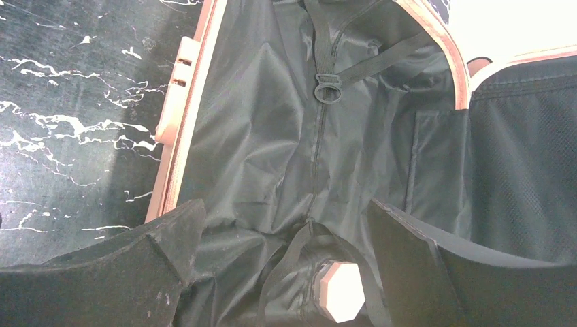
[INFO] the point at (403, 222) vs the point at (230, 292) nearer: the point at (403, 222)
[INFO] 3D dist the point at (279, 184) to the point at (314, 289): 12.6 centimeters
[INFO] 3D dist the point at (403, 222) to the point at (432, 47): 40.8 centimeters
[INFO] farther one between the point at (432, 47) and the point at (183, 62): the point at (432, 47)
[INFO] d_depth(the point at (358, 247), the point at (314, 289)): 9.8 centimeters
[INFO] the point at (279, 184) camera distance: 32.7 centimeters
[INFO] est. distance the point at (230, 292) to the point at (358, 247): 22.0 centimeters
